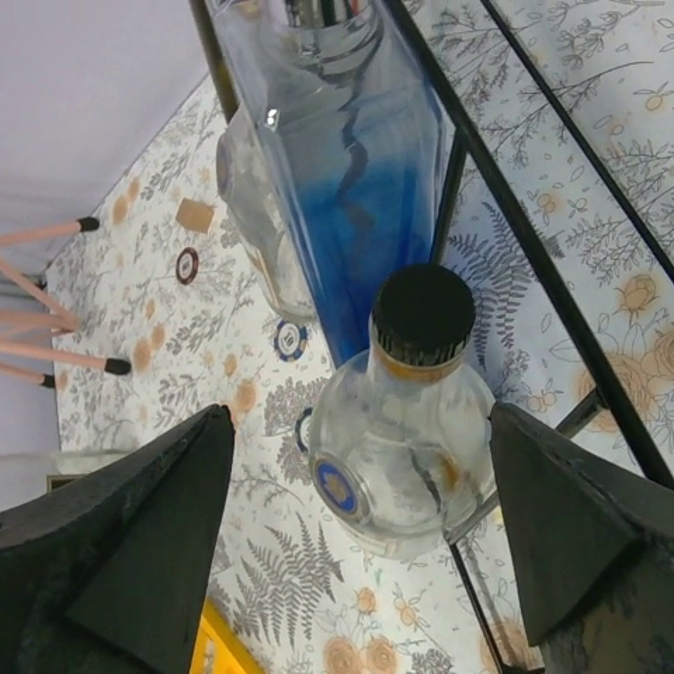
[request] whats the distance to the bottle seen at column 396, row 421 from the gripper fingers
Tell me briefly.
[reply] 71 mm in a straight line.
